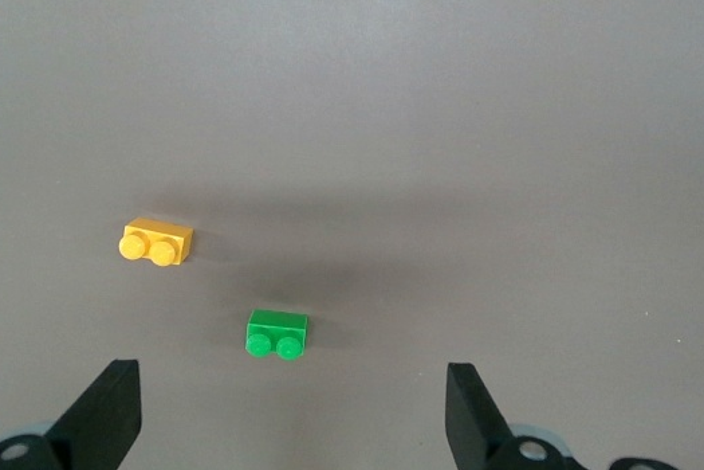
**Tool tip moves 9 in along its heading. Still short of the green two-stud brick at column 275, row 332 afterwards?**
yes

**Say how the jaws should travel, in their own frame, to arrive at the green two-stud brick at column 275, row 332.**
4.7 cm to the left, 13.4 cm down, 37.5 cm forward

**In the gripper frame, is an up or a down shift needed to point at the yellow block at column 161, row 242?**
down

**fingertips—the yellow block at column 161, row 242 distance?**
about 38.9 cm

